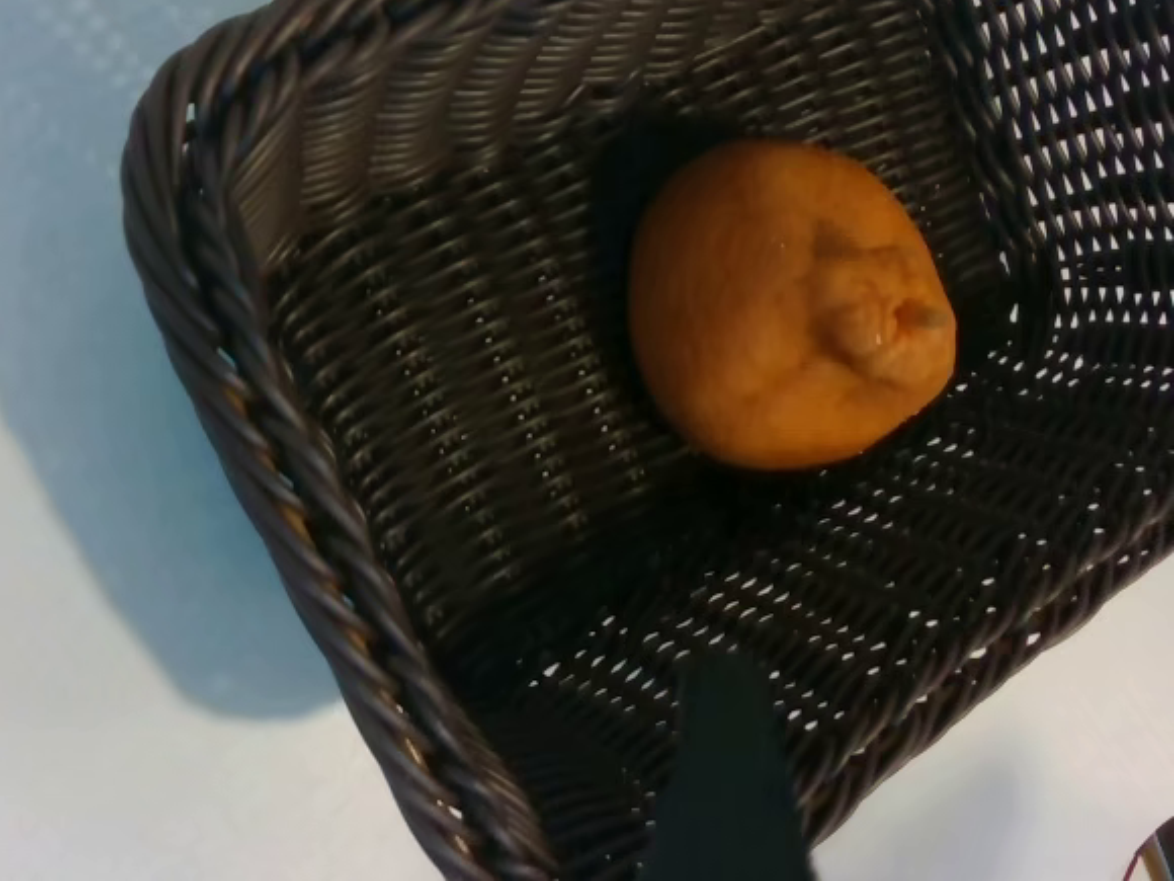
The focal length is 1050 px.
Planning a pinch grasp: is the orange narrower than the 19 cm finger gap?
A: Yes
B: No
A

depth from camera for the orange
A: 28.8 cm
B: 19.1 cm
A

